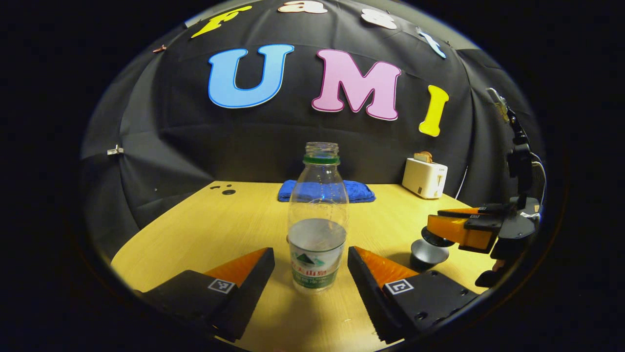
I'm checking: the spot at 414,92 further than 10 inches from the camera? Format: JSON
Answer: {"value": true}
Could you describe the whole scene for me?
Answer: A clear plastic bottle stands on a light wooden table between the two black and orange fingers of a gripper. Behind it are a folded blue cloth and a white toaster, with a small dark bowl and another robot gripper to the right. Large colourful letters hang on a black curtain at the back.
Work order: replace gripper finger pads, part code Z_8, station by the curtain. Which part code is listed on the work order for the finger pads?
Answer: The part code listed is Z_8.
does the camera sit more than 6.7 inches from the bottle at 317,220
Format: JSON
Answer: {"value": false}
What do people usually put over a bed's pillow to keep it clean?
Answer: A pillowcase
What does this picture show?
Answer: It shows a wide-angle view of a robot gripper around a plastic bottle on a wooden table, with colourful letters on a black curtain behind.
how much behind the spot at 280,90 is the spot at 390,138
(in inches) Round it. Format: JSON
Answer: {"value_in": 5}
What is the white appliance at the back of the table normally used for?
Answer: It looks like a toaster, which is used for browning slices of bread.
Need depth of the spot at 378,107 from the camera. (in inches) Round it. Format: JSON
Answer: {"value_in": 20}
